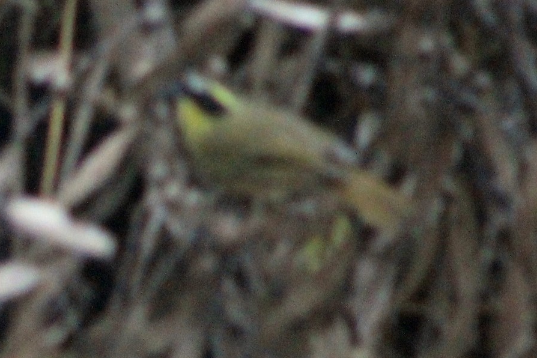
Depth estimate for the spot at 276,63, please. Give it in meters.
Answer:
0.867 meters
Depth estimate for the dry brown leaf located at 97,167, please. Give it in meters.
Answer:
0.832 meters
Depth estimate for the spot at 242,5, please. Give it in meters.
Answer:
0.838 meters
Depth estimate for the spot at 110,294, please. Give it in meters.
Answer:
0.853 meters
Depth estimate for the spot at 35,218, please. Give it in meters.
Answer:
0.808 meters
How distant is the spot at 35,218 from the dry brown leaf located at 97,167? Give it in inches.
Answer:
1.6 inches
